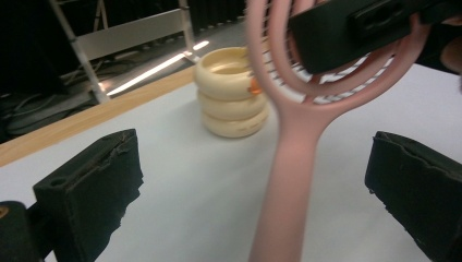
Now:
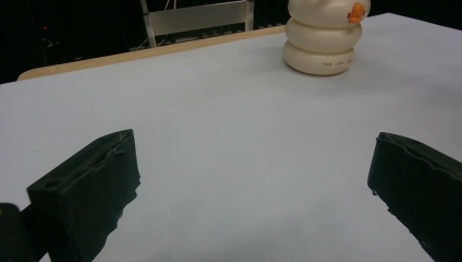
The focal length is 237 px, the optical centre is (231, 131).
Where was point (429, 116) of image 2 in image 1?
[336, 174]
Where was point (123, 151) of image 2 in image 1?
on the gripper
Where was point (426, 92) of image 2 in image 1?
[334, 141]
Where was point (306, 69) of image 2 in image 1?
[225, 134]
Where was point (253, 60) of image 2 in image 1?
[175, 125]
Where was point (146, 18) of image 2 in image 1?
[74, 44]
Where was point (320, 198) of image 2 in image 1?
out of view
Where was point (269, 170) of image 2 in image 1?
out of view
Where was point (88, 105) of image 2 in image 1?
out of view
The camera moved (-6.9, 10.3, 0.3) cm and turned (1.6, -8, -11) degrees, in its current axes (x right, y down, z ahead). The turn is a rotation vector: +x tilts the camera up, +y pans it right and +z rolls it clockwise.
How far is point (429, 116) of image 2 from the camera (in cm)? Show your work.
Same point in image 1: (336, 174)
Lens distortion: small
With the camera's turn undone = (336, 174) rotated by (-1.6, 8, 11) degrees = (367, 208)
Shift in y = 208 - 116 = 92 px
Pixels from centre = 208 - 131 = 77 px
Depth = (focal length * move down - pixels from centre * move ahead) / shift = (237 * 10.3 - 77 * 0.3) / 92 = (2441.1 - 23.1) / 92 = 2418 / 92 = 26.3 cm
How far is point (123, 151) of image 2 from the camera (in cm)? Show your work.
Same point in image 1: it moves with the camera, so can't triangulate
Depth ≈ 7.8 cm
